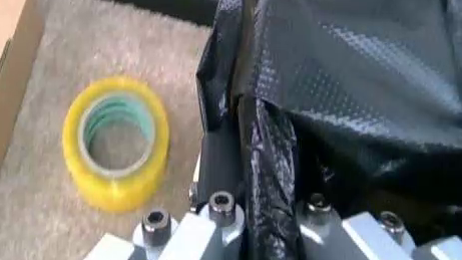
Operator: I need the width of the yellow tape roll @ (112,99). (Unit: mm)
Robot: about 120 millimeters
